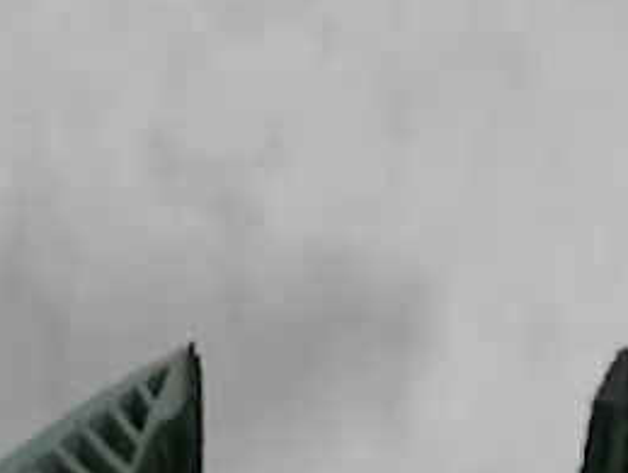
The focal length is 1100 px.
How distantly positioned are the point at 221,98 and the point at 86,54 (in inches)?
0.81

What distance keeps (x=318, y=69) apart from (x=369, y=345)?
0.038 metres

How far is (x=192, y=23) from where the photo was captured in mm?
152

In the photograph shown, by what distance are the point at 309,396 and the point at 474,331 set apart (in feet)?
0.078

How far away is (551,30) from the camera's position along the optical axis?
14.9cm

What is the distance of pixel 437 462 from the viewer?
0.494 feet

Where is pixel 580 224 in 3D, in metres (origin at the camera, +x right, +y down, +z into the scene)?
(0.035, -0.002, 0.149)

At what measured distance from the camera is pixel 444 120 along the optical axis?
0.492 feet

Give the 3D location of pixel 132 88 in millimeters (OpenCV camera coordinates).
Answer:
(-26, -21, 153)

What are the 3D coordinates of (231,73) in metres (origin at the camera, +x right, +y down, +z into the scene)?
(-0.011, -0.023, 0.152)

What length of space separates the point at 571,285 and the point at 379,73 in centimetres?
3.8

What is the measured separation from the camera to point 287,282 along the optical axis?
15.1cm

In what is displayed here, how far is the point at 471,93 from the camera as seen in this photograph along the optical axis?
150 millimetres

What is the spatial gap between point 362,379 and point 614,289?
3.5 cm

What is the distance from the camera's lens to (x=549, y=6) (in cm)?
14.9

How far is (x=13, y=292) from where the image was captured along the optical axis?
0.505 feet

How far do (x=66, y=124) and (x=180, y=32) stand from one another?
0.021m

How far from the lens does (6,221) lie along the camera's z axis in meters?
0.154
